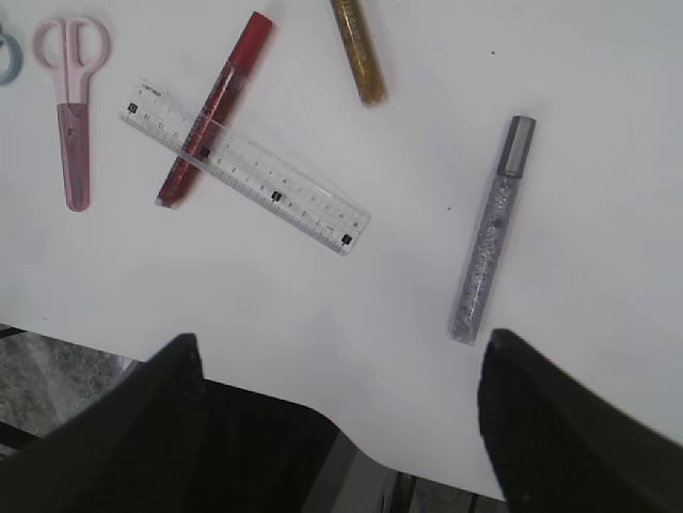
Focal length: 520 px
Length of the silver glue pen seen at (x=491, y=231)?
Judging from the image, the silver glue pen seen at (x=491, y=231) is about 12.7 cm long.
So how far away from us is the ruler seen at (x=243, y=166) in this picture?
Seen from the camera, the ruler seen at (x=243, y=166) lies at a depth of 31.5 cm.
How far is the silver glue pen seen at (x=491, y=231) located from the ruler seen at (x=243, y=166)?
The estimated distance from the ruler seen at (x=243, y=166) to the silver glue pen seen at (x=491, y=231) is 14.9 cm.
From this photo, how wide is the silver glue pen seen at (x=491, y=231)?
Measured across, the silver glue pen seen at (x=491, y=231) comes to 1.4 cm.
